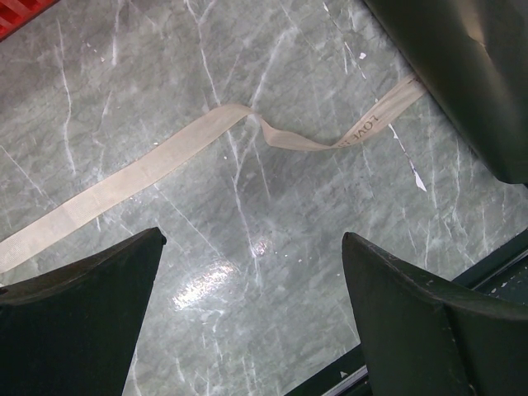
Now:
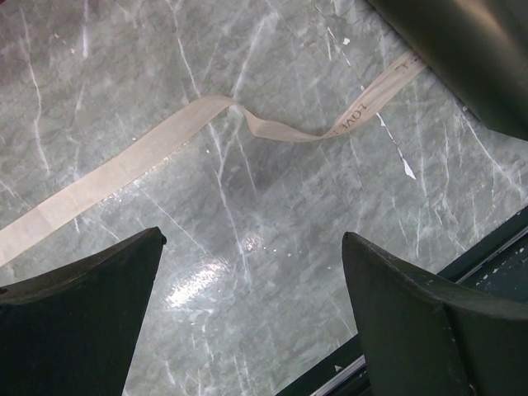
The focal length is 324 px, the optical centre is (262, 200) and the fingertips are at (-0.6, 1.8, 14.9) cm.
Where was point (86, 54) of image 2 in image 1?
[114, 62]
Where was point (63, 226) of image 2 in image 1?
[86, 224]
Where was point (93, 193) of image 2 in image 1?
[115, 194]
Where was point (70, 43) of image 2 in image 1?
[100, 52]
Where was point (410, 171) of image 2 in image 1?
[421, 183]
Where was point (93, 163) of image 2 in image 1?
[116, 166]
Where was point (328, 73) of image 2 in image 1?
[344, 85]
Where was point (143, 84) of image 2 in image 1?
[166, 92]
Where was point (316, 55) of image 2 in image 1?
[332, 68]
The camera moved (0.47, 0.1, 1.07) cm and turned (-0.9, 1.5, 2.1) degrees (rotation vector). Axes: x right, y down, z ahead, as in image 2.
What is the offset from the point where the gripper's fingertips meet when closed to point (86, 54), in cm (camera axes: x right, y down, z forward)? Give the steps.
In image 1: (114, 62)
Lens distortion: small, but the shift is too small to rely on once the turn is undone
Estimated depth ≈ 26.7 cm
Right of the camera ≈ -14.8 cm
Down from the camera ≈ -12.2 cm
From the fingertips = (right, down, depth) - fingertips = (-14.8, -12.2, 26.7) - (-0.6, 1.8, 14.9) = (-14.2, -14.0, 11.8) cm
Between the fingers? no
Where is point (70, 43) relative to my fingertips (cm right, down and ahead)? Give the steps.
In image 1: (100, 52)
Lens distortion: small, but the shift is too small to rely on once the turn is undone
Estimated depth ≈ 26.4 cm
Right of the camera ≈ -15.9 cm
Down from the camera ≈ -13.0 cm
From the fingertips = (right, down, depth) - fingertips = (-15.9, -13.0, 26.4) - (-0.6, 1.8, 14.9) = (-15.3, -14.8, 11.5) cm
Between the fingers? no
